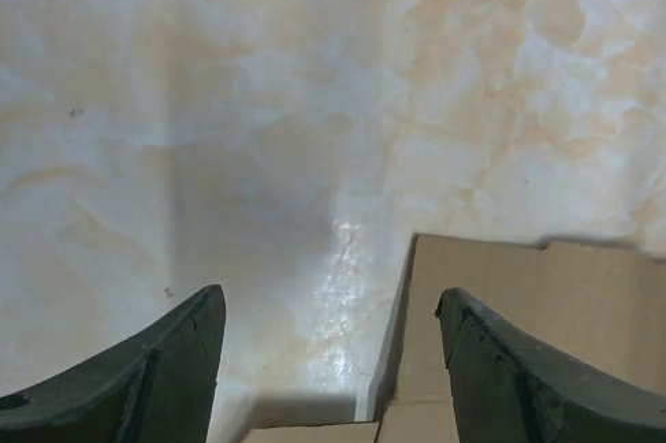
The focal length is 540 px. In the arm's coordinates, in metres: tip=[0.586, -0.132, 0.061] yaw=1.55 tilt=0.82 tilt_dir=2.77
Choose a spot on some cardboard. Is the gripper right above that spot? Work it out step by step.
Cardboard: pixel (639, 317)
Where the gripper would land: (305, 279)
Gap right in the image ~ 0.160 m
Gap up in the image ~ -0.032 m
Image right, in the arm's axes = (cos(yaw), sin(yaw)) = (cos(1.55), sin(1.55)) = (0.021, 1.000)
Image up, in the arm's axes = (-sin(yaw), cos(yaw)) = (-1.000, 0.021)
Move = gap right * image right + gap up * image up = 0.160 * (0.021, 1.000) + (-0.032) * (-1.000, 0.021) = (0.035, 0.159) m
New position = tip + move = (0.586, -0.132) + (0.035, 0.159) = (0.621, 0.027) m
Length of the move = sqrt(0.035**2 + 0.159**2) = 0.163 m
Lined up (within 0.02 m)? 0.163 >= 0.02, so no
